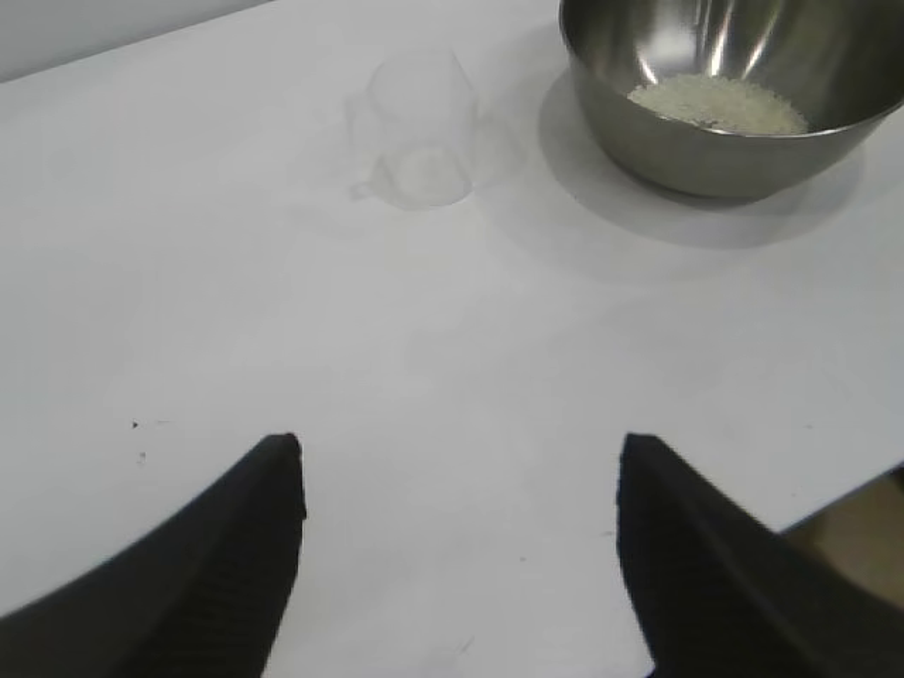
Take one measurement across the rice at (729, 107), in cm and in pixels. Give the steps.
Actual size: about 11.7 cm
Edges: (635, 86), (806, 124)
Apparent size = sqrt((806 - 635)^2 + (124 - 86)^2) = 175 px
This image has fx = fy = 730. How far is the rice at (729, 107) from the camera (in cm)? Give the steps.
Distance from the camera = focal length * actual size / apparent size = 730 * 11.7 / 175 = 48.8 cm
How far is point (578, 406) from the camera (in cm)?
38.2
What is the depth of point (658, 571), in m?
0.103
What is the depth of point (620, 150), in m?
0.448
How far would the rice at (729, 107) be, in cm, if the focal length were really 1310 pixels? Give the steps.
Distance from the camera = focal length * actual size / apparent size = 1310 * 11.7 / 175 = 87.6 cm
